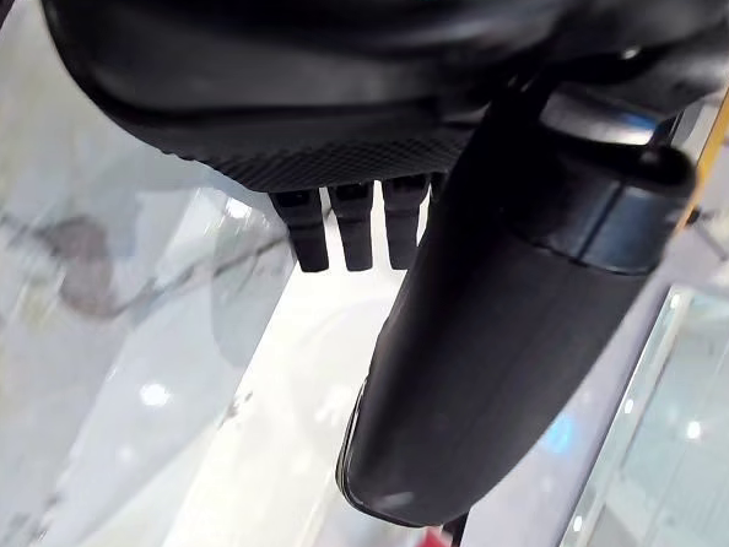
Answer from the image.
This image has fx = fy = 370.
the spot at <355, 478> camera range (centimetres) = 7.8
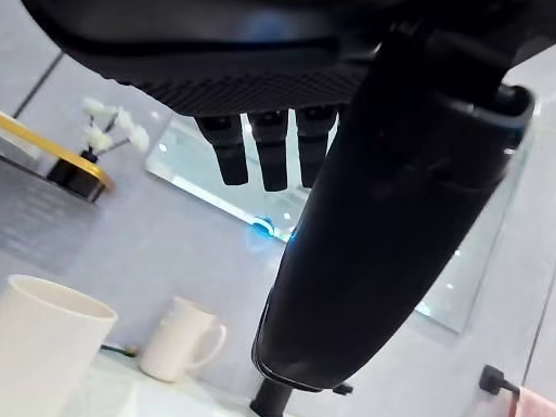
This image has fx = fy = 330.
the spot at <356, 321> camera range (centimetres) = 6.5
